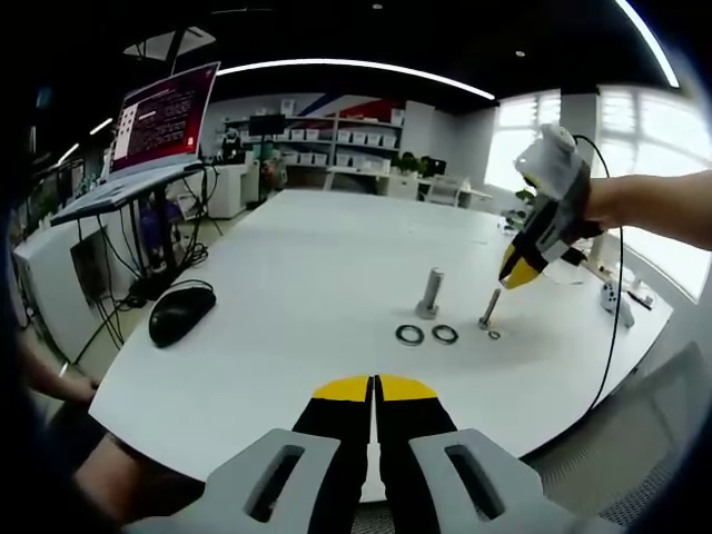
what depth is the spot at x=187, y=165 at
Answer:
The spot at x=187, y=165 sits about 0.32 m away.
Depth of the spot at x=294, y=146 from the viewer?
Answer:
Roughly 4.54 m.
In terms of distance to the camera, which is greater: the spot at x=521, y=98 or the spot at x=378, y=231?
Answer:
The spot at x=521, y=98 is further away.
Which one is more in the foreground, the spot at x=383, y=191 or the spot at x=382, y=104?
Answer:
The spot at x=383, y=191 is in front.
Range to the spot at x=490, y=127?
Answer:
3.32 m from the camera.
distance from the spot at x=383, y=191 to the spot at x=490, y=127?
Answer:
Best guess: 2.50 m.
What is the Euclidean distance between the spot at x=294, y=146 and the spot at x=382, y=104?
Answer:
It comes to 2.21 m.
